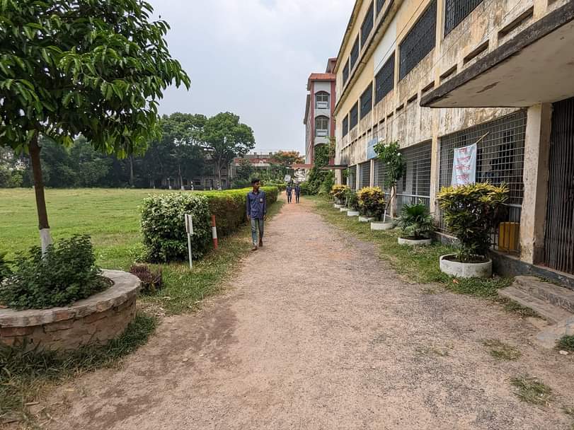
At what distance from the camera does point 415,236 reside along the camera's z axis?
8.40m

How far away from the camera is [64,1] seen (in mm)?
3101

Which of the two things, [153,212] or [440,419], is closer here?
[440,419]

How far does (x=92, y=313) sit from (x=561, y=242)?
5821 millimetres

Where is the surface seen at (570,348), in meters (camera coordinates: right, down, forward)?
(2.71, 1.27, 3.17)

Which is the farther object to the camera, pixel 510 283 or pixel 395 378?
pixel 510 283

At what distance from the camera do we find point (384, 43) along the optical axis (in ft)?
45.2

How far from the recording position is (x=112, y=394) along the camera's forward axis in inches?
110

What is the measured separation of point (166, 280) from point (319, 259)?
3316 mm

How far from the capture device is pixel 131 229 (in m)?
11.6

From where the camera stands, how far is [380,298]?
491 cm

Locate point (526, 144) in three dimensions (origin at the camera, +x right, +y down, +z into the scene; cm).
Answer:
(375, -110, 522)

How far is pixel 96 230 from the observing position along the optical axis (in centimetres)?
1126

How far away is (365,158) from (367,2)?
7.61 meters

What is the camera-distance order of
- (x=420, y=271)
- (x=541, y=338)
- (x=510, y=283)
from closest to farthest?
(x=541, y=338), (x=510, y=283), (x=420, y=271)

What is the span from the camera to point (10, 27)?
266 cm

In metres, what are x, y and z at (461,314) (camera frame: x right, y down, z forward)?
(2.19, 1.24, 4.21)

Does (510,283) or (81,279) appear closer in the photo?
(81,279)

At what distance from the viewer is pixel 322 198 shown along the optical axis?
31907 mm

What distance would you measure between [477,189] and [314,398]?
14.8 ft

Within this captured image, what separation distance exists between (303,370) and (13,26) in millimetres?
3498

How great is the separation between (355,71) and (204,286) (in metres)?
17.0

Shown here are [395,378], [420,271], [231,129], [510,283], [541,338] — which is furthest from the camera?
[231,129]
